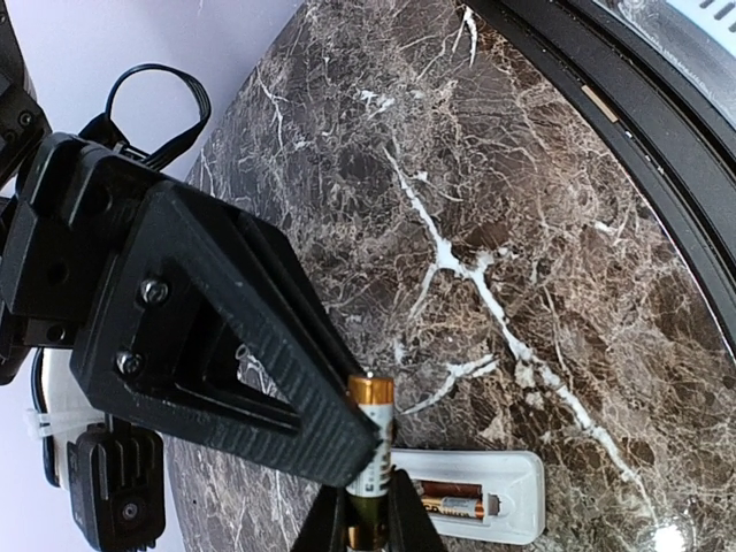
Measured from the camera, the farther of the surface at (194, 156) and the surface at (206, 208) is the surface at (194, 156).
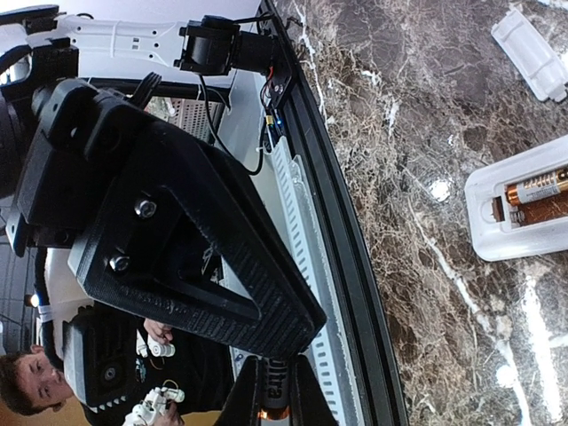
Measured from the camera, the farther of the surface at (453, 303) and the surface at (361, 163) is the surface at (361, 163).
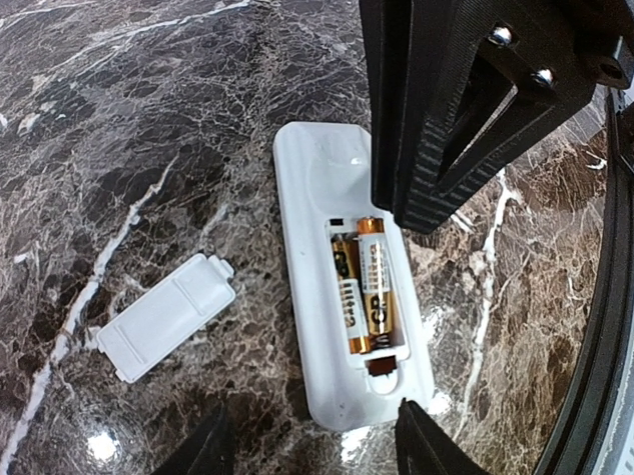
Measured from the camera, the farther of the surface at (498, 243) and the surface at (192, 464) is the surface at (498, 243).
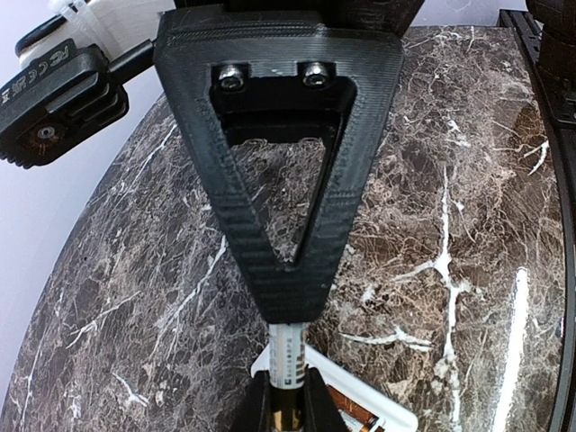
Measured from the camera, the farther of the surface at (15, 184) and the surface at (238, 241) is the surface at (15, 184).
